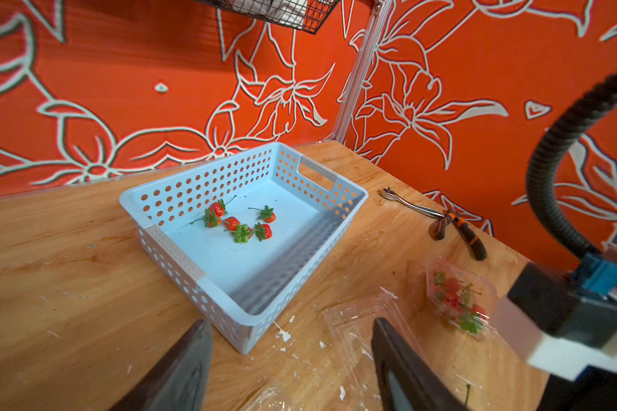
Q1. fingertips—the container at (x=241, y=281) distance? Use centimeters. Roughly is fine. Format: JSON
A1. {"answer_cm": 22}

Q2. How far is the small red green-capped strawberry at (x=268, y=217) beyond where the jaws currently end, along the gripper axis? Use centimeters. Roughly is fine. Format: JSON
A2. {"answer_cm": 27}

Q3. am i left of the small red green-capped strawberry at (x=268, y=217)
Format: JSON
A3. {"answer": false}

